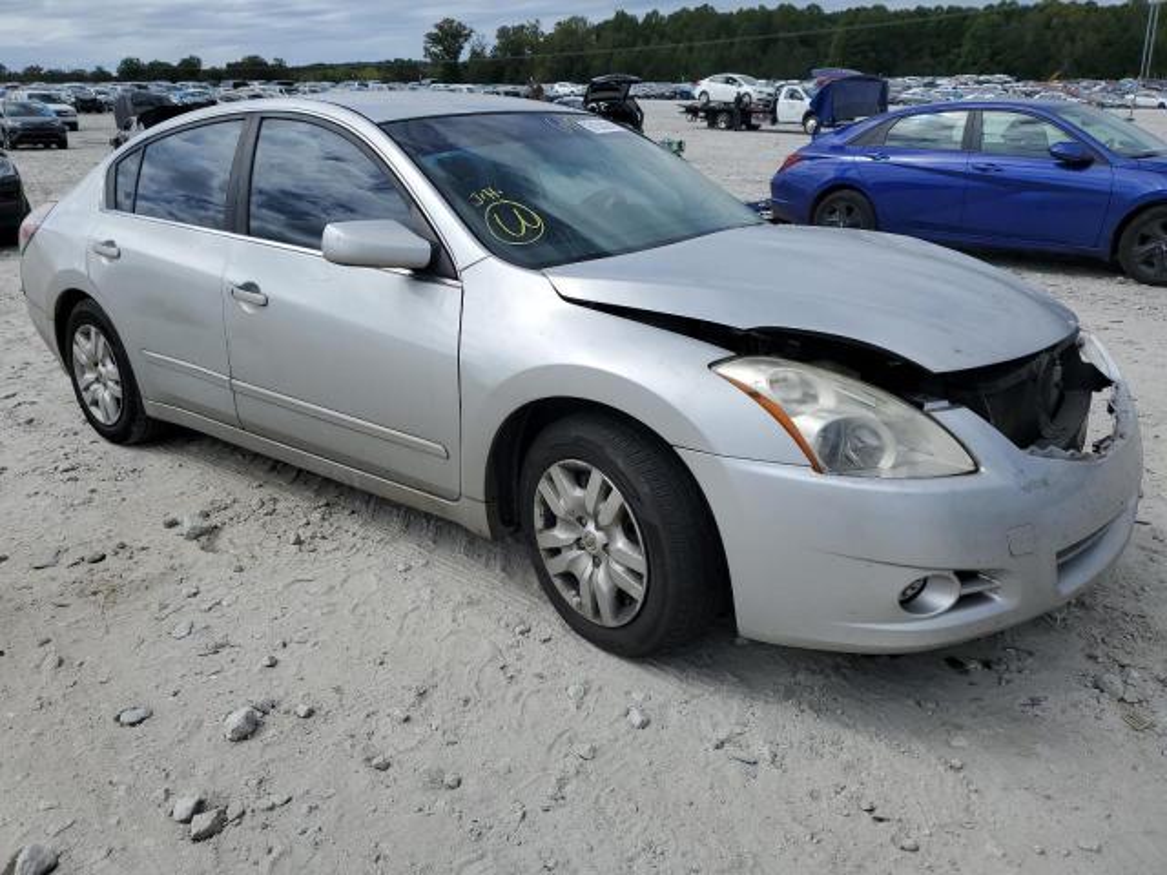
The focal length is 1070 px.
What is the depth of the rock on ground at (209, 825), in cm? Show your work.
Opposite edges: (188, 832), (226, 817)
True size ≈ 9.2 cm
Size in pixels = √((226 − 188)² + (832 − 817)²) = 41 px
Distance from the camera = focal length × true size ÷ size in pixels = 1070 × 9.2 ÷ 41 = 240.1 cm
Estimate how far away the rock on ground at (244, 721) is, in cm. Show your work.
Opposite edges: (223, 724), (261, 724)
True size ≈ 9.9 cm
Size in pixels = 261 − 223 = 38 px
Distance from the camera = focal length × true size ÷ size in pixels = 1070 × 9.9 ÷ 38 = 278.8 cm
